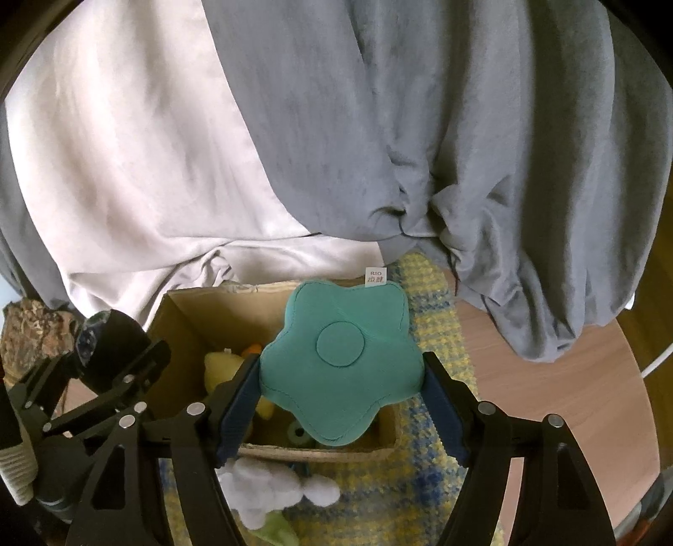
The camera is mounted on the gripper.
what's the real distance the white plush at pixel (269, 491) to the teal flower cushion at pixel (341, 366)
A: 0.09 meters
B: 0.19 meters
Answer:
B: 0.19 meters
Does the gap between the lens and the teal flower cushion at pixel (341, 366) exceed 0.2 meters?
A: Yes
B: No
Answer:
B: No
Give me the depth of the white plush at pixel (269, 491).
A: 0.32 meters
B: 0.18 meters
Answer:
B: 0.18 meters
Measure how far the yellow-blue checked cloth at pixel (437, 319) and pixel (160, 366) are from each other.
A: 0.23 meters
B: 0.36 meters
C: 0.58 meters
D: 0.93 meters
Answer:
B: 0.36 meters
